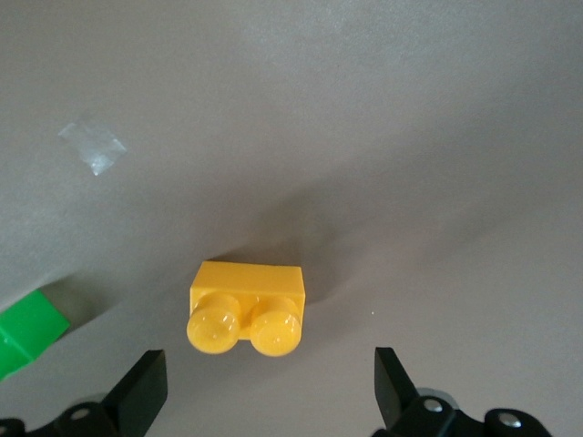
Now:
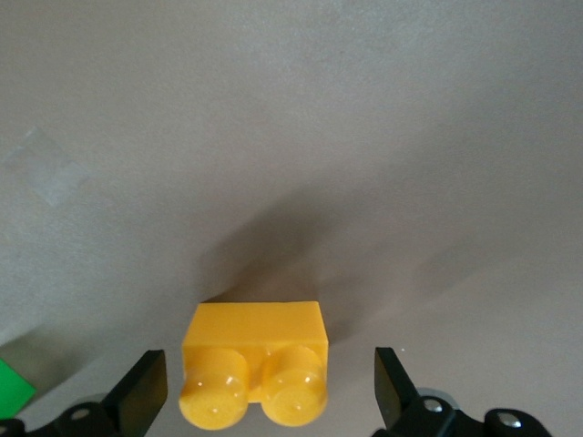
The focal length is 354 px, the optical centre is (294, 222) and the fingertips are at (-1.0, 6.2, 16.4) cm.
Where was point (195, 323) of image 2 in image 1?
[202, 275]
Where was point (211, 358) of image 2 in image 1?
[213, 299]
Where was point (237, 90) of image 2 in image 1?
[252, 90]
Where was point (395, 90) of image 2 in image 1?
[380, 99]
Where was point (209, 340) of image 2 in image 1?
[211, 287]
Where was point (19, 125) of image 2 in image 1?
[74, 106]
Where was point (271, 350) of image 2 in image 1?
[260, 298]
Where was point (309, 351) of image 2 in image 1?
[290, 301]
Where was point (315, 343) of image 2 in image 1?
[295, 296]
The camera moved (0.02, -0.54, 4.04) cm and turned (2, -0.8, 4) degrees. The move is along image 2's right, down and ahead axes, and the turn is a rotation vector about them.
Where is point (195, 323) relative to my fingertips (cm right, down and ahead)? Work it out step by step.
Match in image 1: (202, 275)
Lens distortion: small
With the camera's turn undone = (202, 275) rotated by (-2, 0.8, -4) degrees = (211, 294)
Parallax in y = 294 − 323 = -29 px
Pixels from centre = 294 − 222 = 72 px
Depth = (focal length × move down − pixels from centre × move ahead) / parallax = (354 × (-0.54) − 72 × 4.04) / (-29) = (-191.16 − 290.88) / (-29) = -482.04 / (-29) = 16.6 cm
Right of the camera = (x − centre x) × depth / focal length = (195 − 294) × 16.6 / 354 = -4.6 cm
Down from the camera = (y − centre y) × depth / focal length = (323 − 222) × 16.6 / 354 = 4.7 cm
From the fingertips = (right, down, depth) − fingertips = (-4.6, 4.7, 16.6) − (-1.0, 6.2, 16.4) = (-3.6, -1.5, 0.2) cm
Is that point where the fingertips would close? maybe
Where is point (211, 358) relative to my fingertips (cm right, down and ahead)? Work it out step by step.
Match in image 1: (213, 299)
Lens distortion: small
With the camera's turn undone = (213, 299) rotated by (-2, 0.8, -4) degrees = (224, 317)
Parallax in y = 317 − 358 = -41 px
Pixels from centre = 317 − 222 = 95 px
Depth = (focal length × move down − pixels from centre × move ahead) / parallax = (354 × (-0.54) − 95 × 4.04) / (-41) = (-191.16 − 383.8) / (-41) = -574.96 / (-41) = 14.0 cm
Right of the camera = (x − centre x) × depth / focal length = (211 − 294) × 14.0 / 354 = -3.3 cm
Down from the camera = (y − centre y) × depth / focal length = (358 − 222) × 14.0 / 354 = 5.4 cm
From the fingertips = (right, down, depth) − fingertips = (-3.3, 5.4, 14.0) − (-1.0, 6.2, 16.4) = (-2.3, -0.8, -2.4) cm
Is that point where the fingertips would close? maybe
